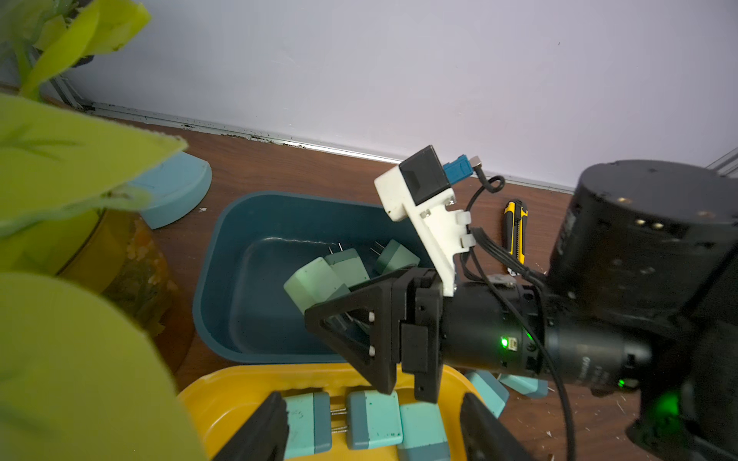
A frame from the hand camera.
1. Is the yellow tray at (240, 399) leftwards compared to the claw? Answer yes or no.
Yes
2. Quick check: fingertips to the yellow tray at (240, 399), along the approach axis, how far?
0.081 meters
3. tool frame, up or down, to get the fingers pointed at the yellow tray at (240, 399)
Down
